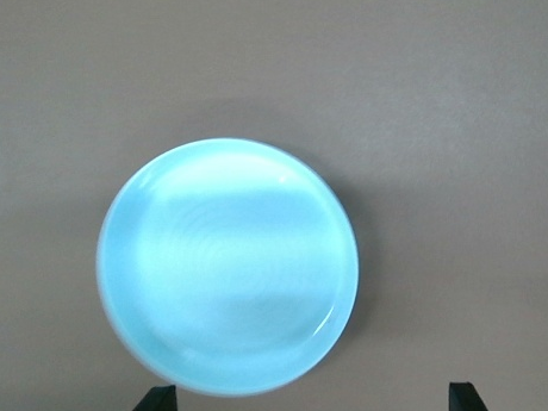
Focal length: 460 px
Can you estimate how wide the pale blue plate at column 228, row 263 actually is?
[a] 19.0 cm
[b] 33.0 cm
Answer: a
